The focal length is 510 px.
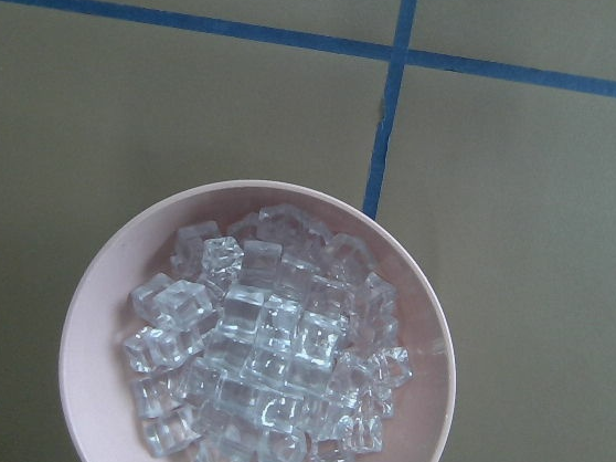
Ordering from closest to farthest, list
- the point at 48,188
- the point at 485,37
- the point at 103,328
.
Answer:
1. the point at 103,328
2. the point at 485,37
3. the point at 48,188

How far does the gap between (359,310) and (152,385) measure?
5.28 inches

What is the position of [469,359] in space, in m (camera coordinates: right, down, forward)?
(0.111, 0.088, 0.352)

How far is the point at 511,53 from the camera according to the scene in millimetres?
334

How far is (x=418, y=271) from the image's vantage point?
9.76 inches

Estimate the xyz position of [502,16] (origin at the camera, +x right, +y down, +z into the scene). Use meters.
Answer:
(0.128, -0.141, 0.333)

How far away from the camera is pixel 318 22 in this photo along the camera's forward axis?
0.340 meters

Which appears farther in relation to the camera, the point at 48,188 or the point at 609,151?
the point at 48,188

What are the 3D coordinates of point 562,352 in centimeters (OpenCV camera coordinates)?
(17.2, 8.2, 34.8)

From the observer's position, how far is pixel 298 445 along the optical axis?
30.5cm

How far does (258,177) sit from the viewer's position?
351 mm

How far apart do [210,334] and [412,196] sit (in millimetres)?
160

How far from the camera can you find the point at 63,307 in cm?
36.6

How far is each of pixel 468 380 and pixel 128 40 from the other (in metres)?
0.331

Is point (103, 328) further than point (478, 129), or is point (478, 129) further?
point (478, 129)

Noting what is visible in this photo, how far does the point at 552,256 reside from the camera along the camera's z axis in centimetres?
34.4

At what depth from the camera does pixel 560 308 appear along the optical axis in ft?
1.135

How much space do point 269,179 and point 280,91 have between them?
0.198 feet

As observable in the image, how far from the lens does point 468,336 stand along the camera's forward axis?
0.351 meters

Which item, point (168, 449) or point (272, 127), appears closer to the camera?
point (168, 449)

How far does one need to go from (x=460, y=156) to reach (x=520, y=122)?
4.4 cm

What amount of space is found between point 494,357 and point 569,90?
18.5 cm

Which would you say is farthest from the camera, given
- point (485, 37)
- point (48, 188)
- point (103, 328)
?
point (48, 188)
